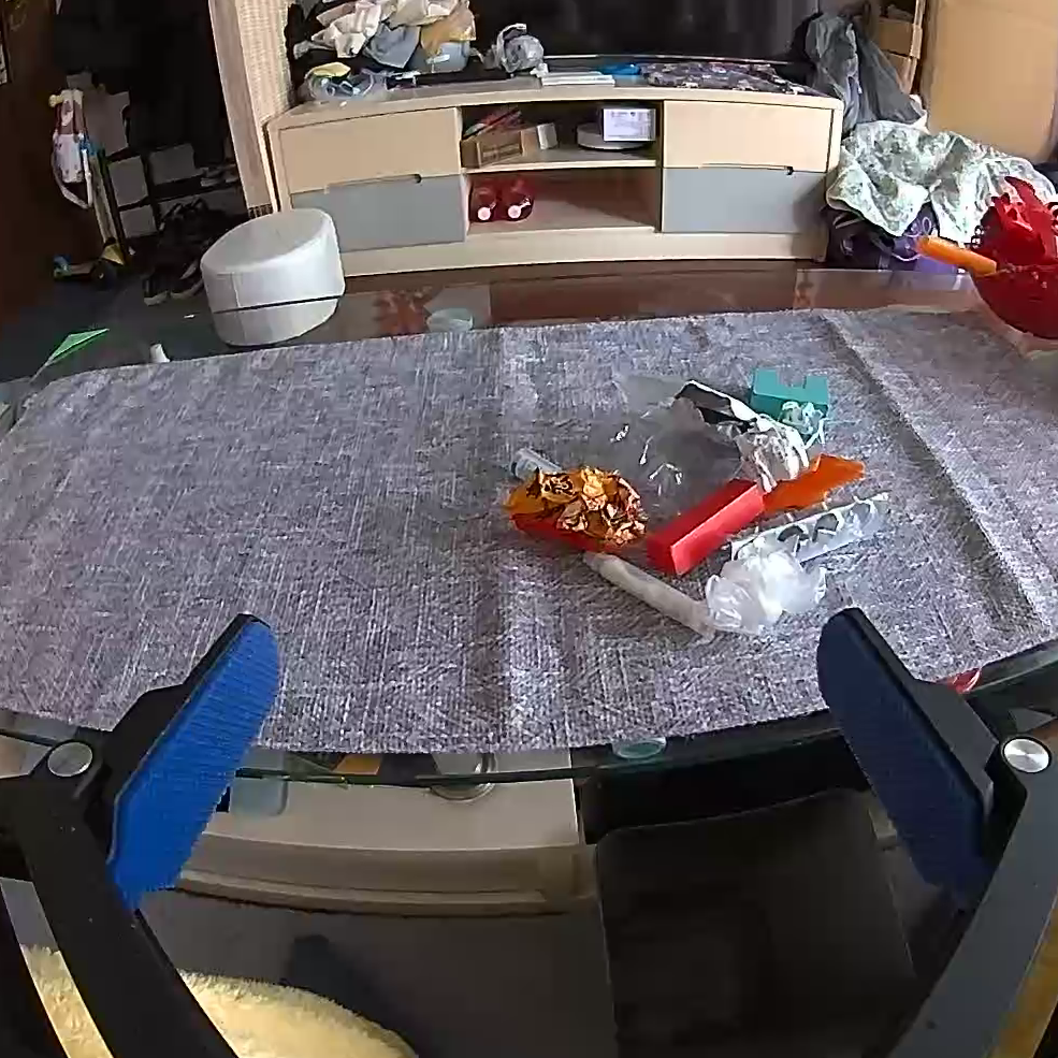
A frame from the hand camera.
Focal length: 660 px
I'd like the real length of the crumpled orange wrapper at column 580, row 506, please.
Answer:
about 6.9 centimeters
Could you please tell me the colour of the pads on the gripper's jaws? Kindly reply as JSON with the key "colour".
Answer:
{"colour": "blue"}
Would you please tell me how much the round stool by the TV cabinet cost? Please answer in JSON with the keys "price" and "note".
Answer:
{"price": null, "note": "The price can't be told from the photo."}
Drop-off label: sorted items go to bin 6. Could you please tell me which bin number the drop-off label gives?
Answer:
Bin 6.
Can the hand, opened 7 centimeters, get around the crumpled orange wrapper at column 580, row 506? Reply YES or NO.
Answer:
YES
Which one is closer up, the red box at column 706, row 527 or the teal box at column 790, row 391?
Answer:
the red box
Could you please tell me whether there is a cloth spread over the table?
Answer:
Yes, there is.
